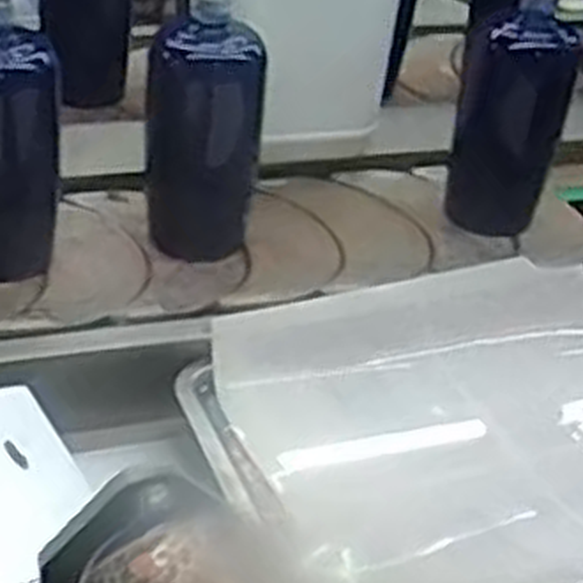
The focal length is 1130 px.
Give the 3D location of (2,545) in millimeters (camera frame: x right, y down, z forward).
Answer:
(-145, 127, 557)

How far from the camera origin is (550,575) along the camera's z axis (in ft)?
1.979

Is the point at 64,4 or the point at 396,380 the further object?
the point at 64,4

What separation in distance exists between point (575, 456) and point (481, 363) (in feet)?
0.308

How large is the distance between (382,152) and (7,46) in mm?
354

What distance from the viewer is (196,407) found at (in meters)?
0.696

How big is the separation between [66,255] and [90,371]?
146 mm

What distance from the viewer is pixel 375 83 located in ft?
3.144

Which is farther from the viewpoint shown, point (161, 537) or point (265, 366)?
point (265, 366)

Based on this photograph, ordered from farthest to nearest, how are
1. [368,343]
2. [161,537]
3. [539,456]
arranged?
[368,343] > [539,456] > [161,537]

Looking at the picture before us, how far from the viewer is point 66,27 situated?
1023 millimetres

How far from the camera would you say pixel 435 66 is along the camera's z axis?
1.244m

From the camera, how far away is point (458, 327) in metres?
0.787

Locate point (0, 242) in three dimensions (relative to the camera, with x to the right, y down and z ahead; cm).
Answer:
(-20.5, -3.4, 79.1)

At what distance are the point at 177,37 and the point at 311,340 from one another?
0.222m

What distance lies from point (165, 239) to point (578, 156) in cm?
43.9

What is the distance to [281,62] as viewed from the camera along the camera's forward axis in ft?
2.986

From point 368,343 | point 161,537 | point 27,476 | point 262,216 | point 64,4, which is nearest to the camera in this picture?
point 161,537

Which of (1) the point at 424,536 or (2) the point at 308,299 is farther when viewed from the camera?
(2) the point at 308,299

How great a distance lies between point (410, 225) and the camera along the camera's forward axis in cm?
92.9

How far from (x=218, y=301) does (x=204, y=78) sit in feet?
0.503

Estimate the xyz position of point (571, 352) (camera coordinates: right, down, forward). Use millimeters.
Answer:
(192, 42, 777)

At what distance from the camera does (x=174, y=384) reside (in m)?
0.712
